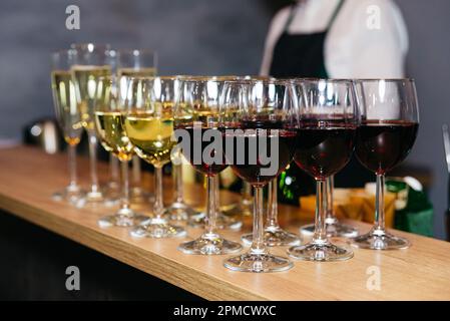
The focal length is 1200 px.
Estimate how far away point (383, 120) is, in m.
1.285
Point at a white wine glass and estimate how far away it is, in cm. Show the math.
Pixel: (152, 140)
Edges: (148, 78), (158, 237)
Span in pixels = sqrt((158 - 148)^2 + (237 - 78)^2) = 159 px
Actual span ≈ 18.0 cm
Distance from the camera = focal length * actual span / span in pixels = 1200 * 18.0 / 159 = 135.8 cm
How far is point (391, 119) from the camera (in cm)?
128.6
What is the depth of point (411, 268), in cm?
120.3
